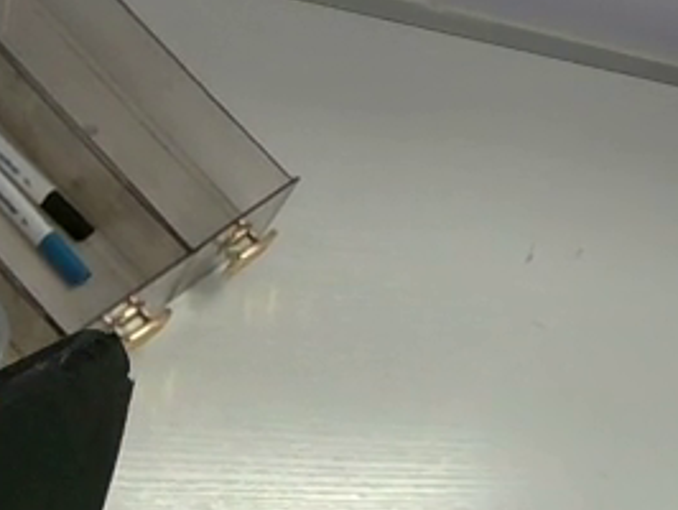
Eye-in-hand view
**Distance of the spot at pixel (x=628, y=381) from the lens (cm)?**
about 66.9 cm

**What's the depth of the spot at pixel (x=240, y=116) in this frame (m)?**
about 0.653 m

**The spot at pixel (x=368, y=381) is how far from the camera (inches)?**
about 23.4 in

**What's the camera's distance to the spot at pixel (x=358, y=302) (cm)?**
about 61.8 cm

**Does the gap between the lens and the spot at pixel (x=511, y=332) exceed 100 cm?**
no

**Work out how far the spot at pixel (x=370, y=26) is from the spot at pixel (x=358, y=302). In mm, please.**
about 231 mm

